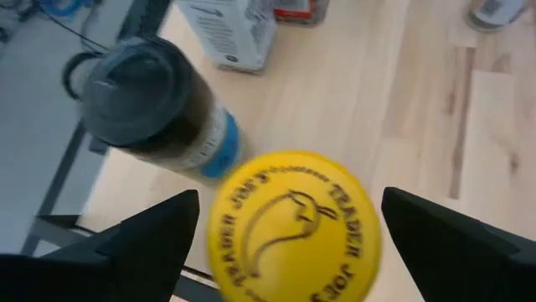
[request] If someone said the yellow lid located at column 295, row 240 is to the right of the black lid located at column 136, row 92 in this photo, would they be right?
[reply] Yes
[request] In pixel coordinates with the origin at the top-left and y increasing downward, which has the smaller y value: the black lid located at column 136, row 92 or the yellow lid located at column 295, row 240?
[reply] The black lid
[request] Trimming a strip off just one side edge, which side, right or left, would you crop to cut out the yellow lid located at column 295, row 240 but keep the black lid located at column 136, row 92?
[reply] Right
